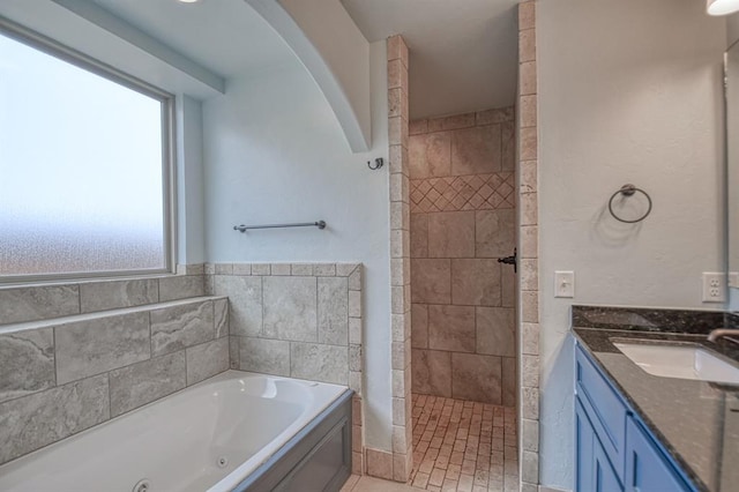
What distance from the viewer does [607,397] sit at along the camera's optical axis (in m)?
1.13

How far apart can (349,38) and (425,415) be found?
277 cm

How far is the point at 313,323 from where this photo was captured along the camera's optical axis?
2.25 meters

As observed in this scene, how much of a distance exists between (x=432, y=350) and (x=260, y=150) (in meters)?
2.26

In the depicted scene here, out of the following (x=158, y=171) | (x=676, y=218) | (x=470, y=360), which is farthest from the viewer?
(x=470, y=360)

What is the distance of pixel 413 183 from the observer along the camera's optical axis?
328 centimetres

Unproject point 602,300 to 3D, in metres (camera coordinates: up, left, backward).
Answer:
(-0.26, -1.12, -1.67)

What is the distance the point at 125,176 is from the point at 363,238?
5.29ft

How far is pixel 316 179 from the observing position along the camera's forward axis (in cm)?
226

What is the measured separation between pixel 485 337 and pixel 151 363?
2493 millimetres

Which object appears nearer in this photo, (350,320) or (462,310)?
(350,320)

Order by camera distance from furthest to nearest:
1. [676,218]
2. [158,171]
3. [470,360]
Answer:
[470,360] > [158,171] > [676,218]

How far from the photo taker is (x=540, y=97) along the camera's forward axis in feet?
5.71

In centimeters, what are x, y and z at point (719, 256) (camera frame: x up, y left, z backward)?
(-5, -155, -153)

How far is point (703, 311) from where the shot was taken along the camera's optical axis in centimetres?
153

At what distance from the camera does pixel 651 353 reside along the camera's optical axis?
141cm

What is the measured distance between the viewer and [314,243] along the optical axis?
2275 mm

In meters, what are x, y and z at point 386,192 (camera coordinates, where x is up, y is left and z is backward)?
(0.32, -0.10, -2.07)

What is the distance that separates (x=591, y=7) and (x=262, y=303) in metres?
2.49

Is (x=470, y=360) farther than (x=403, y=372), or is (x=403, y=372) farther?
(x=470, y=360)

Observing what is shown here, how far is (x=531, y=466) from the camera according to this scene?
70.4 inches

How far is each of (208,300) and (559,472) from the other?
7.49 feet

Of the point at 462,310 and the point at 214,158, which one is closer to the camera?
the point at 214,158
